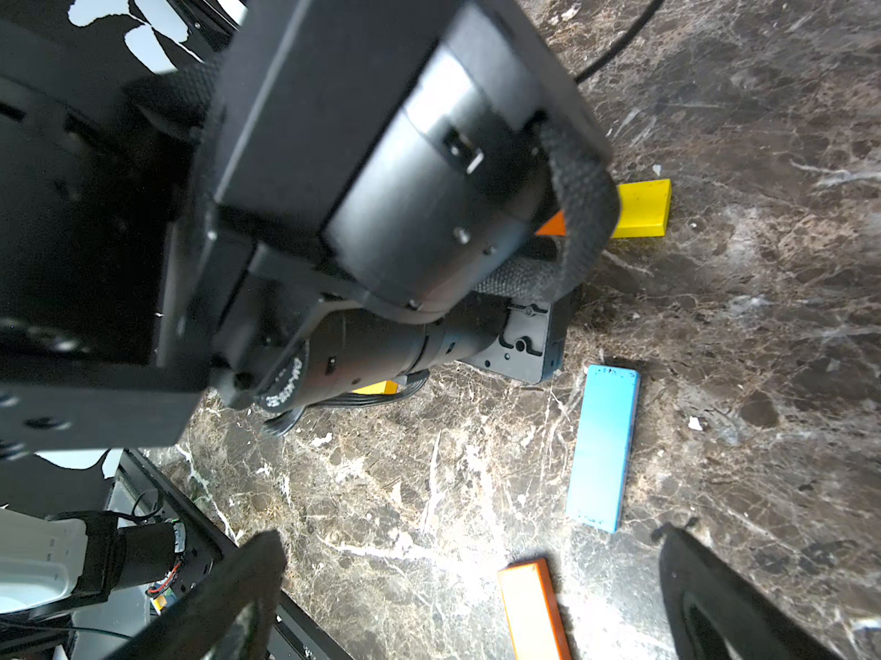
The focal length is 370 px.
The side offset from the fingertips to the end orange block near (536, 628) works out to 0.042 m to the right.
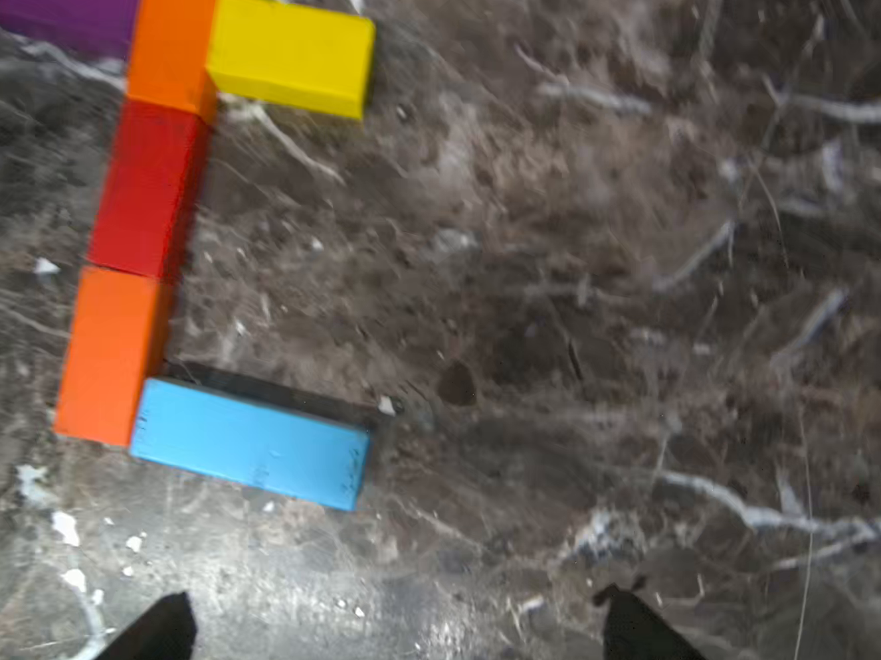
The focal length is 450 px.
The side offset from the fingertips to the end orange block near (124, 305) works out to 0.103 m to the left.
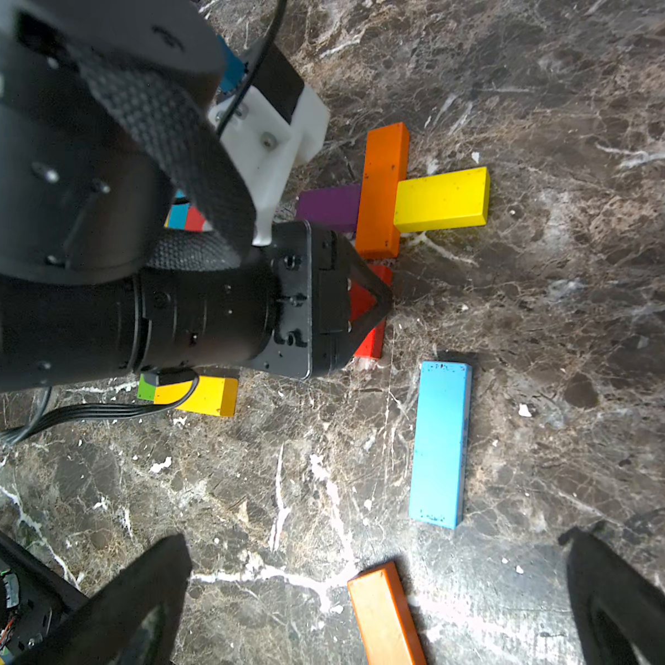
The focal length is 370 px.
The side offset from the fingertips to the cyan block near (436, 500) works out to 0.036 m to the right.
